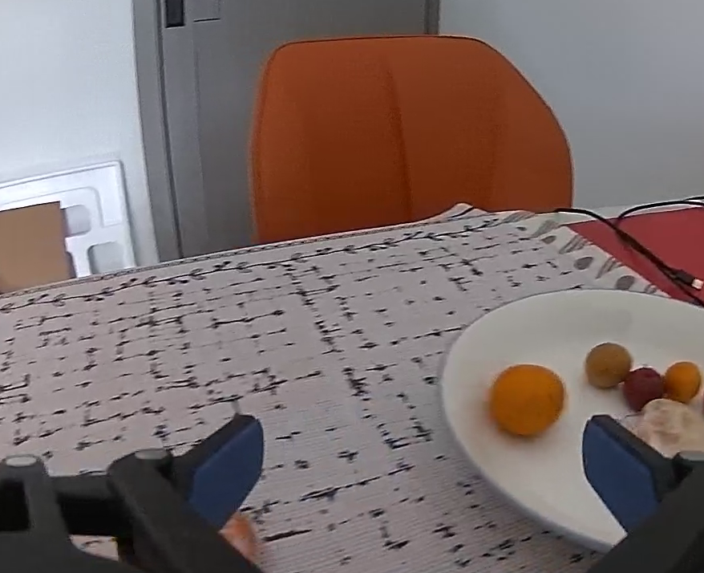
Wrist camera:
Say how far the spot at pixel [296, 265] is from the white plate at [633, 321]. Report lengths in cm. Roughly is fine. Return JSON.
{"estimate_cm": 26}
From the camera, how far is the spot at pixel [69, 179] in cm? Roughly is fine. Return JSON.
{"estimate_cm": 150}
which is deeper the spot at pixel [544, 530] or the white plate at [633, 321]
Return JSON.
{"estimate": "white plate at [633, 321]"}
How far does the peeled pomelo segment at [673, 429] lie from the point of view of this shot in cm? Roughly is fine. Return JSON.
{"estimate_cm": 25}
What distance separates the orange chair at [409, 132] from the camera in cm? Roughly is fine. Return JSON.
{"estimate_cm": 81}
